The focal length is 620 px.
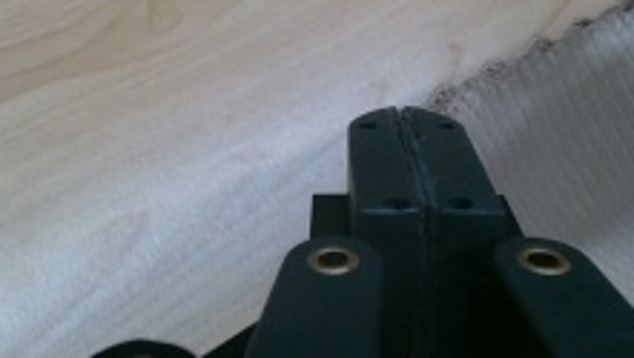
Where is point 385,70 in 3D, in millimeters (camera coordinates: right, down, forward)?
(23, -36, 201)

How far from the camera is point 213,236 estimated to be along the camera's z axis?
169 millimetres

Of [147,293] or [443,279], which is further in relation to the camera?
[147,293]

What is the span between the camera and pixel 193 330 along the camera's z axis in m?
0.16

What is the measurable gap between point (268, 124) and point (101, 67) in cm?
5.3

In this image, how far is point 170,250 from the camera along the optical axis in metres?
0.17

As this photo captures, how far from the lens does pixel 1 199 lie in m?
0.17

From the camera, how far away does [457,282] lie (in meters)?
0.08

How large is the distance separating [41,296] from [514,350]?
126 millimetres

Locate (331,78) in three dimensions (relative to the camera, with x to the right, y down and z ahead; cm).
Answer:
(0.5, -3.2, 19.7)

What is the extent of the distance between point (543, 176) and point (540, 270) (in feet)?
0.32

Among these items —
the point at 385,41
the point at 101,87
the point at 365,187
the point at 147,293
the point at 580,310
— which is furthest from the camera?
the point at 385,41

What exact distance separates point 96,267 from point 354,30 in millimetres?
109

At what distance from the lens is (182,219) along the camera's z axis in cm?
17.0

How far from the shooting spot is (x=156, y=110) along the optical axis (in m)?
0.18

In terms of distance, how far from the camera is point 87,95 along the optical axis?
18.2cm

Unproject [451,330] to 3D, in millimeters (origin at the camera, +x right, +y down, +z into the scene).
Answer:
(18, 20, 83)

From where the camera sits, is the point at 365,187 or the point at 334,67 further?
the point at 334,67

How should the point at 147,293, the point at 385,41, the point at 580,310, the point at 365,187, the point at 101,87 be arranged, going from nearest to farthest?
1. the point at 580,310
2. the point at 365,187
3. the point at 147,293
4. the point at 101,87
5. the point at 385,41

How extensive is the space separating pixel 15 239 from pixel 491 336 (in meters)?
0.13

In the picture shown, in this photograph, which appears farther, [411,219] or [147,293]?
[147,293]

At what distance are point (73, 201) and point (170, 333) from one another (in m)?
0.04

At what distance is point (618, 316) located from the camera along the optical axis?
0.204 feet
